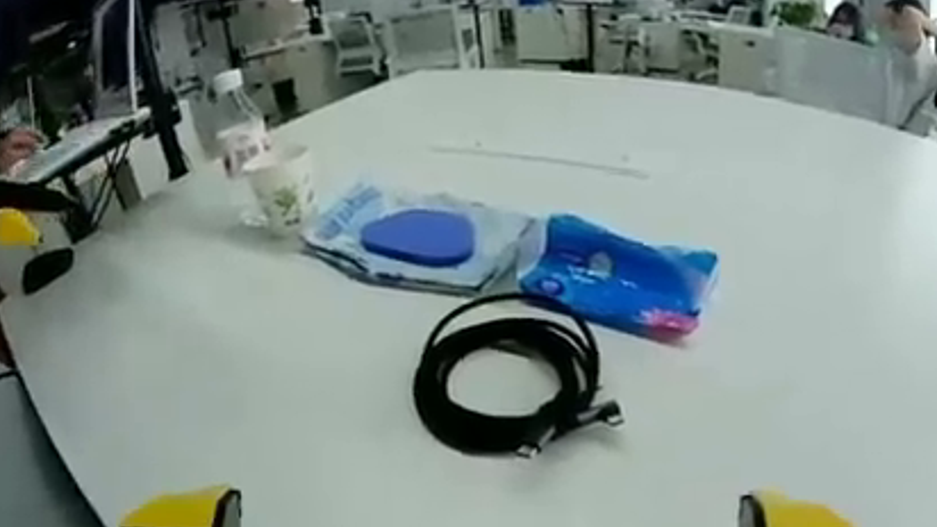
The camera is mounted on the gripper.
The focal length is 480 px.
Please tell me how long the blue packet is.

About 137 mm

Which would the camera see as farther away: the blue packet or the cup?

The cup

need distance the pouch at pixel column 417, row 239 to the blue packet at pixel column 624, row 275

About 178 mm

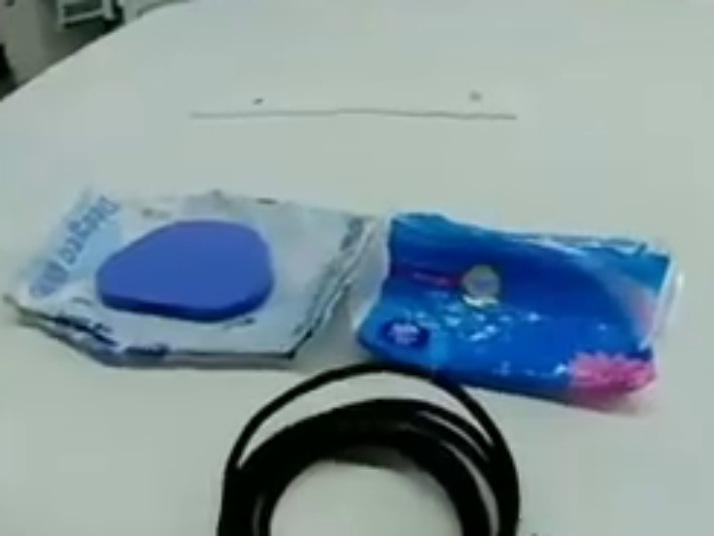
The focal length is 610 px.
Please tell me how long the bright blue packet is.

About 130 mm

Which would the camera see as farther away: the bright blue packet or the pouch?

The pouch

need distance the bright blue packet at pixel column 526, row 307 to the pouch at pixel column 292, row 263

About 123 mm

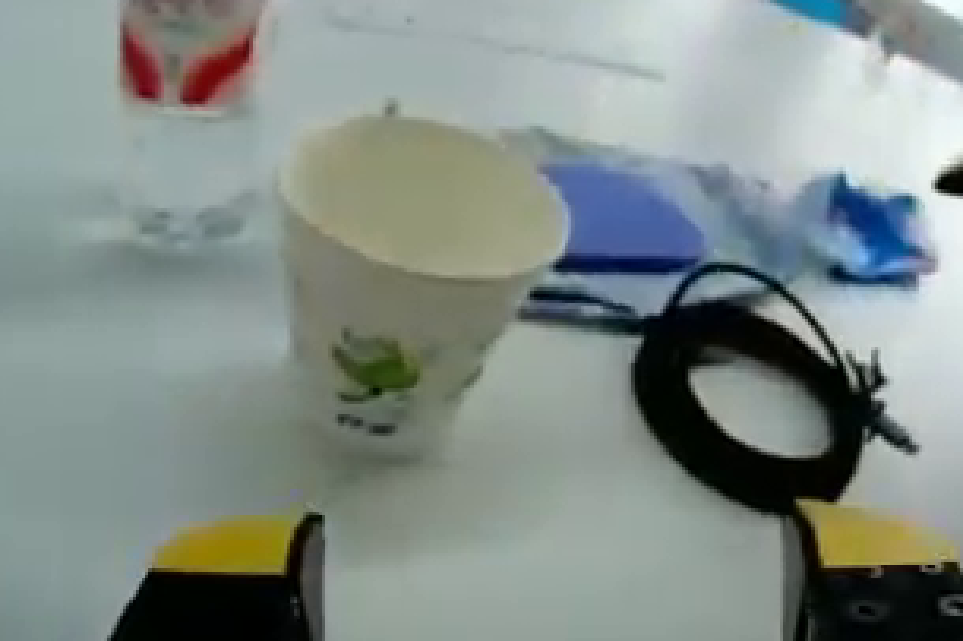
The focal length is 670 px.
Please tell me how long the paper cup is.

About 86 mm

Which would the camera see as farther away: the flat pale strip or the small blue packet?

The flat pale strip

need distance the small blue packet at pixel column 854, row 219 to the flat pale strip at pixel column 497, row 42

About 298 mm

